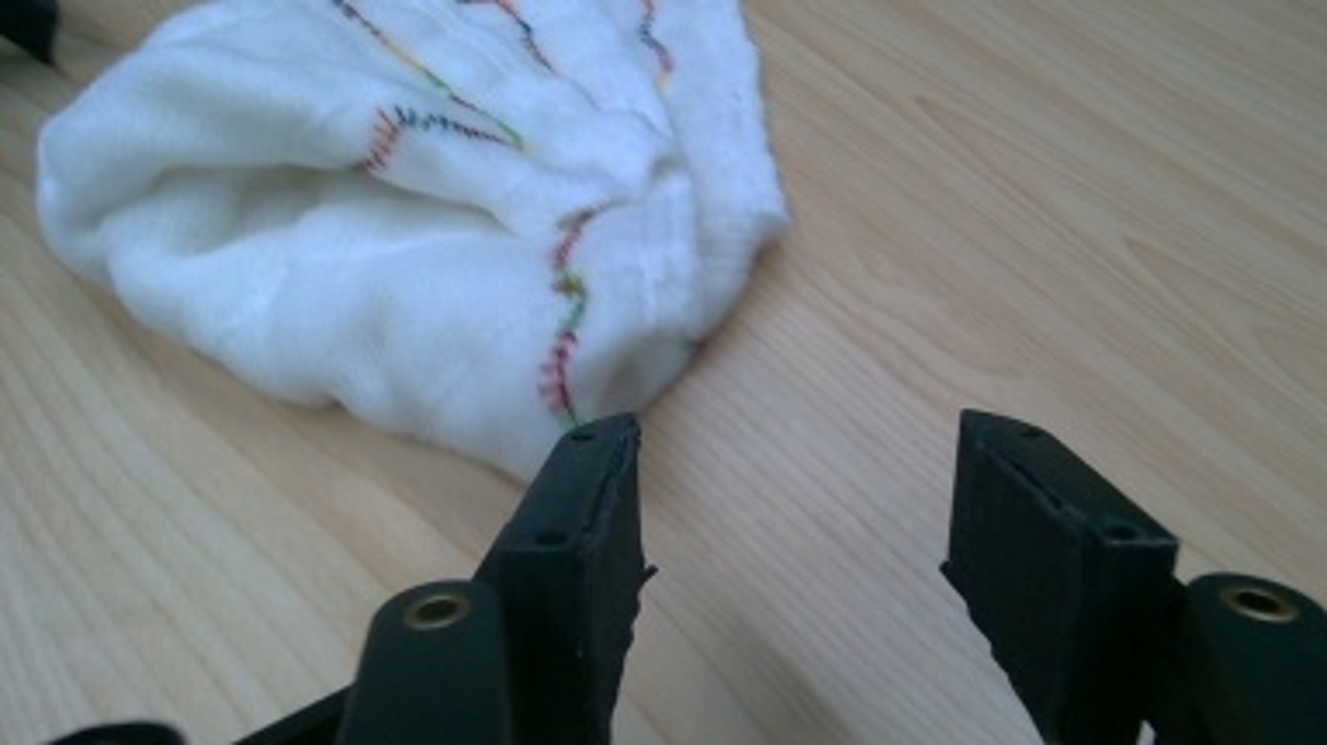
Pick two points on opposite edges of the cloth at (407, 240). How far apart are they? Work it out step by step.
True size ≈ 15.6 cm
Edge pixels: (50, 240), (770, 240)
Apparent size = 770 − 50 = 720 px
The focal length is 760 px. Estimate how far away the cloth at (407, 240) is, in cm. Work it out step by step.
Depth = focal length × true size ÷ apparent size = 760 × 15.6 ÷ 720 = 16.5 cm
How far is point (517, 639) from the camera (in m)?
0.072
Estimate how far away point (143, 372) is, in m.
0.162
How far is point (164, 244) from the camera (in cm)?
15.4
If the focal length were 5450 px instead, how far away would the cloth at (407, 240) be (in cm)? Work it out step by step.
Depth = focal length × true size ÷ apparent size = 5450 × 15.6 ÷ 720 = 118.1 cm
